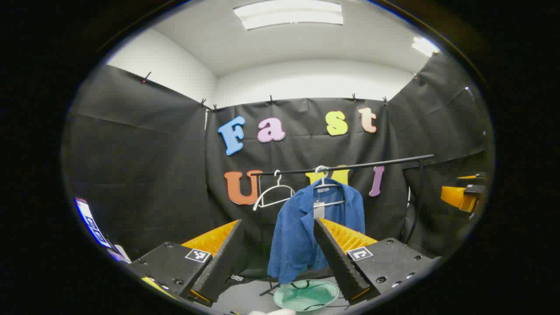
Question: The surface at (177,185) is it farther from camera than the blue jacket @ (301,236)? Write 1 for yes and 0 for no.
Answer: 1

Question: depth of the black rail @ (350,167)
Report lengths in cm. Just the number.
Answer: 48.2

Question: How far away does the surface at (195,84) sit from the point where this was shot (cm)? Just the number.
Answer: 139.9

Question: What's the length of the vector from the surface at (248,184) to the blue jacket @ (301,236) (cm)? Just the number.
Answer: 63.3

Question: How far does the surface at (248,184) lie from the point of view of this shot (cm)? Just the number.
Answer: 100.9

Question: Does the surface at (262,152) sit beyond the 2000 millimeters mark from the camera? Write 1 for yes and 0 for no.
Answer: 0

